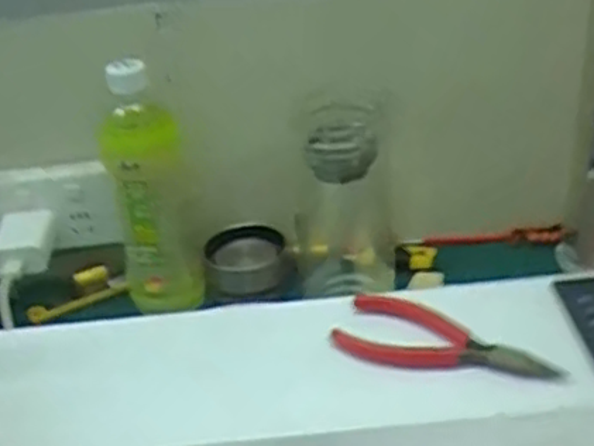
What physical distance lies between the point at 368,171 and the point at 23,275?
29.7 centimetres

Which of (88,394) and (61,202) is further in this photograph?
(61,202)

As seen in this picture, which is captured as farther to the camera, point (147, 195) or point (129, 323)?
point (147, 195)

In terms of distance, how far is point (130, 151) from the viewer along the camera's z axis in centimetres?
66.5

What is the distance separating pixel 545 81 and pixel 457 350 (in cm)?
42.5

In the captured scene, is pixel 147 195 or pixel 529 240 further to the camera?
pixel 529 240

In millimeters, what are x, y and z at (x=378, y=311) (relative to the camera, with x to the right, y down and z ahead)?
(48, 52, 501)

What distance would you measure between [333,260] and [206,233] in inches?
4.57

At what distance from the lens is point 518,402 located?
0.425 m

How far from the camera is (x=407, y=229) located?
813 mm

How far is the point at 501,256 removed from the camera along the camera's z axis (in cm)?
78.3

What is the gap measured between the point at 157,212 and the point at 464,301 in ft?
0.975

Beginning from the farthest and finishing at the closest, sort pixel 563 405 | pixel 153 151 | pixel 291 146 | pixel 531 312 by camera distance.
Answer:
pixel 291 146
pixel 153 151
pixel 531 312
pixel 563 405

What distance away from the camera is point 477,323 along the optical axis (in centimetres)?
48.5

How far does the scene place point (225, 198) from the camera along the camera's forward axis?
75.0 cm

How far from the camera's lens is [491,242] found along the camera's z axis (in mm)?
789

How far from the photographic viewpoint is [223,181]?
739 mm

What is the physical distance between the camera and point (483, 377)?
1.451 feet

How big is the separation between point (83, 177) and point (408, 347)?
0.356 metres

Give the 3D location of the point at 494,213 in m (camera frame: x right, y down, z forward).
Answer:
(0.195, -0.009, 0.833)

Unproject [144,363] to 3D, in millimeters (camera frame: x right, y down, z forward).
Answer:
(-92, 85, 513)

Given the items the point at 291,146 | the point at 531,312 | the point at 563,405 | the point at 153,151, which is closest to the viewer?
the point at 563,405

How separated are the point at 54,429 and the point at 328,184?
0.290 m
